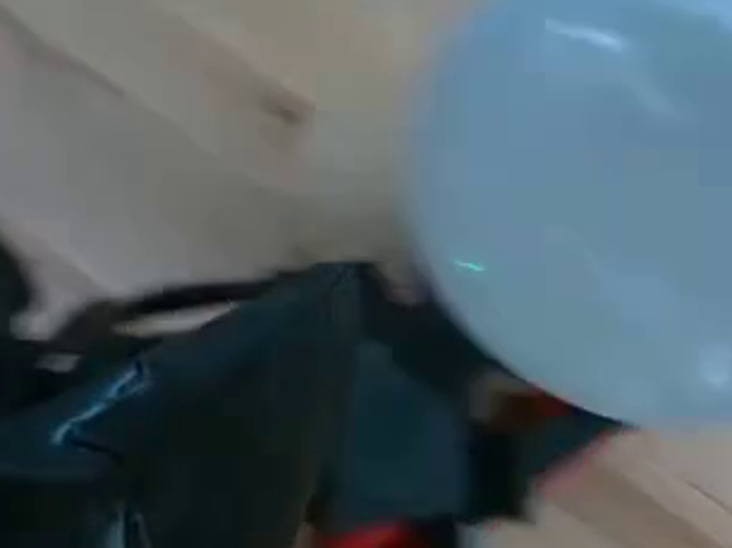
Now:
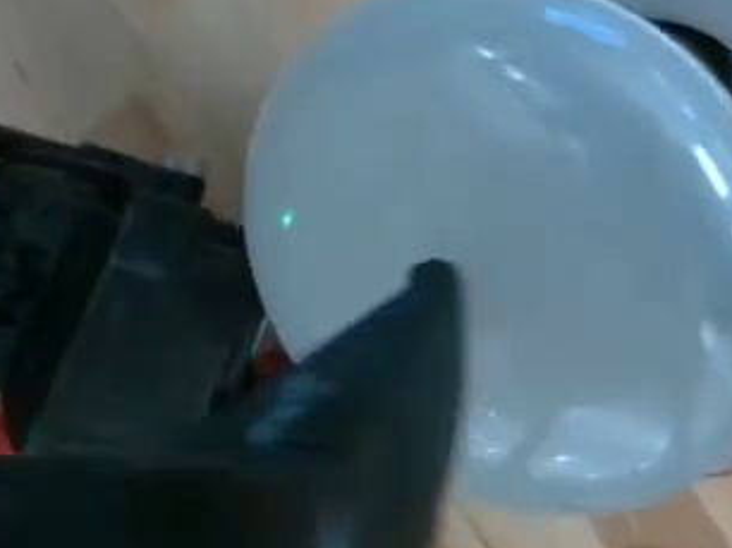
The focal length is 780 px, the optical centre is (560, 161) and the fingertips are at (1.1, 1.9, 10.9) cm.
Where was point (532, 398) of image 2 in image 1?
[727, 326]
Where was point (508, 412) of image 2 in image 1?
[714, 346]
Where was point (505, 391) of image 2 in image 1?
[702, 331]
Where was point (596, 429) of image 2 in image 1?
out of view
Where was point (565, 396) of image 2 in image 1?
out of view
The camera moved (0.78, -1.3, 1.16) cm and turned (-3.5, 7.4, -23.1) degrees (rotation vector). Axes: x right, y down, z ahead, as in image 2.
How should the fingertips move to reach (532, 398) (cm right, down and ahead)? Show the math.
In image 1: (727, 326)
Lens distortion: small
Corrected for the turn = (727, 326) rotated by (3.5, -7.4, 23.1) degrees = (559, 307)
Shift in y = 307 - 398 = -91 px
Pixels from centre = 307 - 161 = 146 px
Depth = (focal length · move down - pixels from centre · move ahead) / shift = (780 · (-1.3) - 146 · 1.16) / (-91) = (-1014 - 169.36) / (-91) = -1183.36 / (-91) = 13.0 cm
Right of the camera = (x - centre x) · depth / focal length = (532 - 560) · 13.0 / 780 = -0.5 cm
Down from the camera = (y - centre y) · depth / focal length = (398 - 161) · 13.0 / 780 = 4.0 cm
Offset = (right, down, depth) - fingertips = (-0.5, 4.0, 13.0) - (1.1, 1.9, 10.9) = (-1.6, 2.1, 2.1) cm
Is that point where the fingertips would close? no
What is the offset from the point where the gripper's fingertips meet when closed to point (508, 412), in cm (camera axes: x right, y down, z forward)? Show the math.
In image 1: (714, 346)
Lens distortion: small
Corrected for the turn = (714, 346) rotated by (3.5, -7.4, 23.1) degrees = (540, 320)
Shift in y = 320 - 412 = -92 px
Pixels from centre = 320 - 161 = 159 px
Depth = (focal length · move down - pixels from centre · move ahead) / shift = (780 · (-1.3) - 159 · 1.16) / (-92) = (-1014 - 184.44) / (-92) = -1198.44 / (-92) = 13.0 cm
Right of the camera = (x - centre x) · depth / focal length = (508 - 560) · 13.0 / 780 = -0.9 cm
Down from the camera = (y - centre y) · depth / focal length = (412 - 161) · 13.0 / 780 = 4.2 cm
Offset = (right, down, depth) - fingertips = (-0.9, 4.2, 13.0) - (1.1, 1.9, 10.9) = (-2.0, 2.3, 2.1) cm
Is that point where the fingertips would close? no
